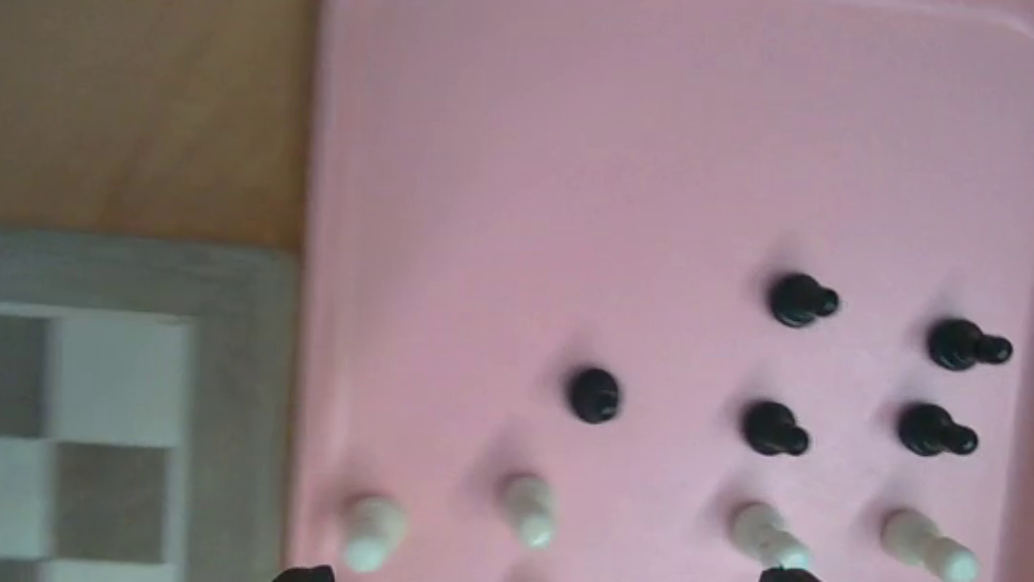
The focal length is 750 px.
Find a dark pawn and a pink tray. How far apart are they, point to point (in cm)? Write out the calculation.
Dark pawn: pixel (932, 432), depth ≈ 21.2 cm
Pink tray: pixel (597, 122), depth ≈ 20.5 cm
Gap across the image ≈ 13.0 cm
Depth gap = 21.2 - 20.5 = 0.7 cm
Distance = √(gap across the image² + depth gap²) = √(13.0² + 0.7²) = 13.0 cm
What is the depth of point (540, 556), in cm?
21.4
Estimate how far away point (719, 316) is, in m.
0.212
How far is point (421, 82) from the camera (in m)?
0.200
